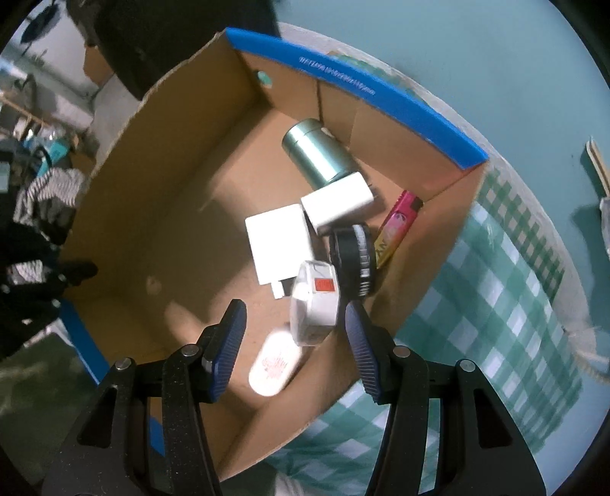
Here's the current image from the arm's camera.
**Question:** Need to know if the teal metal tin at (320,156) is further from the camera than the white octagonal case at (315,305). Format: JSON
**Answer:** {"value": true}

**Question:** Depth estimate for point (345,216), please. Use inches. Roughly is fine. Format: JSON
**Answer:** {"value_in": 7}

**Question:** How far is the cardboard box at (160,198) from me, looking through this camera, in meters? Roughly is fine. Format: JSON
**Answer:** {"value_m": 0.22}

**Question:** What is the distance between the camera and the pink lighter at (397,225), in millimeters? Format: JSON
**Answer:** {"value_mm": 194}

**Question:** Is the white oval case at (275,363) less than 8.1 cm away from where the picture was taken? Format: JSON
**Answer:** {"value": false}

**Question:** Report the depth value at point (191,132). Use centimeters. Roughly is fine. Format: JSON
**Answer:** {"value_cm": 19}

